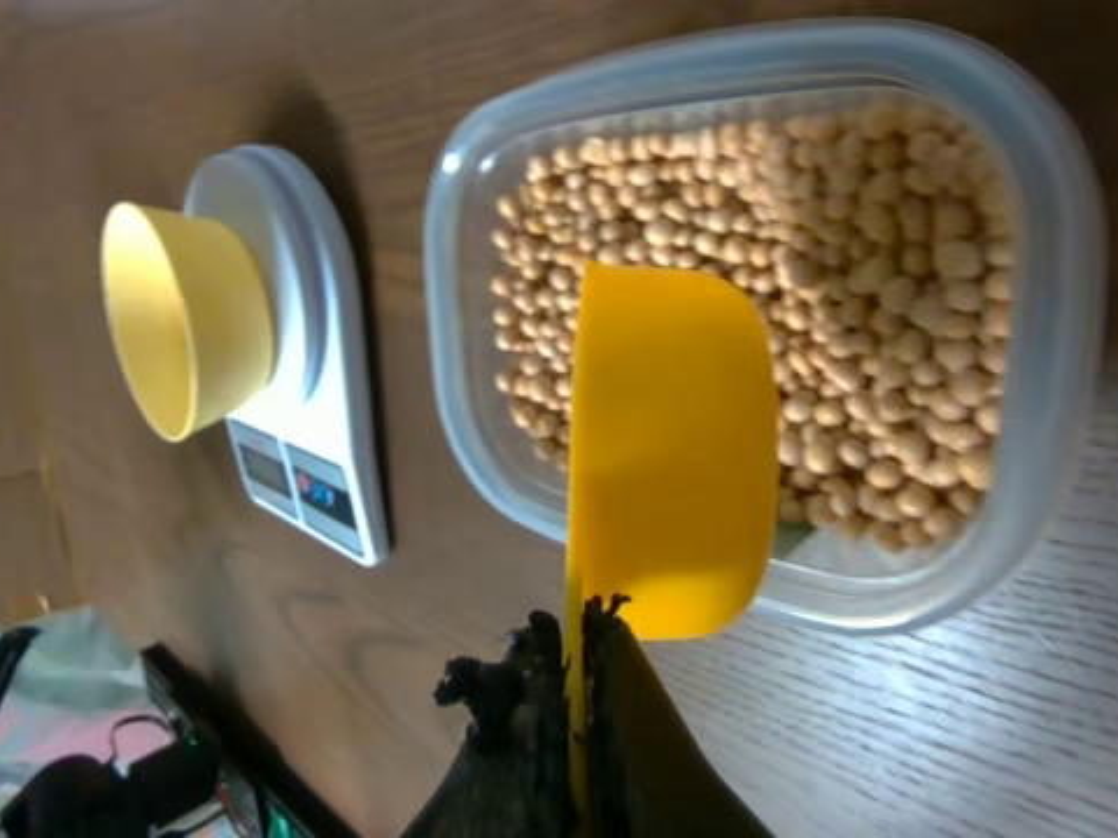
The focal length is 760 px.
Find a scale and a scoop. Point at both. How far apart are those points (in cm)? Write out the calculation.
Scale: pixel (301, 429), depth ≈ 41.0 cm
Scoop: pixel (674, 480), depth ≈ 11.2 cm
Gap across the image ≈ 15.3 cm
Depth gap = 41.0 - 11.2 = 29.8 cm
Total distance = √(gap across the image² + depth gap²) = √(15.3² + 29.8²) = 33.5 cm
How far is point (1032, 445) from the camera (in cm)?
12.8
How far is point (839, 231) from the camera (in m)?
0.162
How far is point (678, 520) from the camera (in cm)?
11.2
